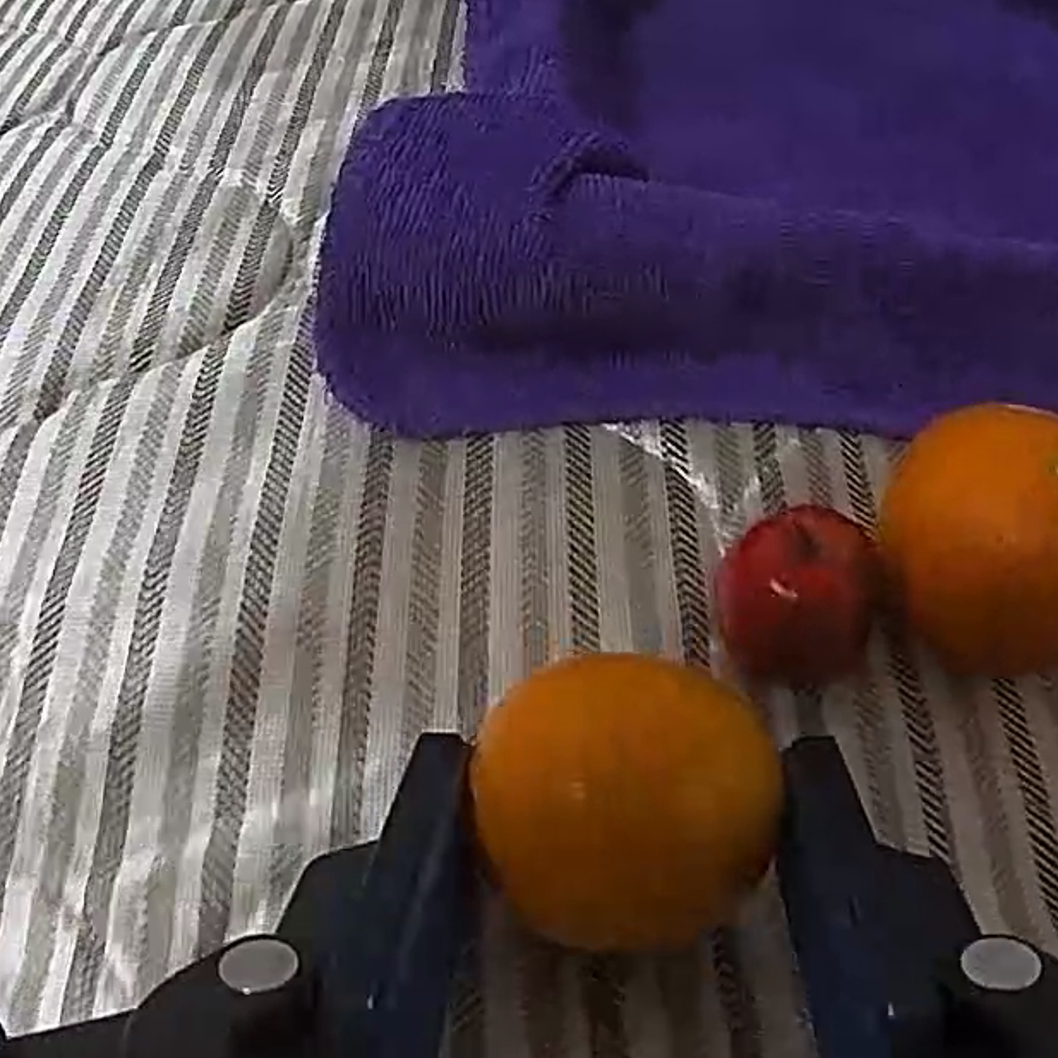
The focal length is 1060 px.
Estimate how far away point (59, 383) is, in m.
0.166
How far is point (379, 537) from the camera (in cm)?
15.3
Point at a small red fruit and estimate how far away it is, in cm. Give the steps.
Pixel: (798, 589)
Endpoints: (797, 506), (797, 685)
Size in the image = 685 − 506 = 179 px
Real size ≈ 2.4 cm
Distance = focal length × real size ÷ size in the image = 1060 × 2.4 ÷ 179 = 14.2 cm
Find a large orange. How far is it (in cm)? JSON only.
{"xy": [1007, 518], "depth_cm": 13.4}
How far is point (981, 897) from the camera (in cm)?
12.7
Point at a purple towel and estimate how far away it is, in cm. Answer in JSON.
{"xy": [779, 139], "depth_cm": 22.9}
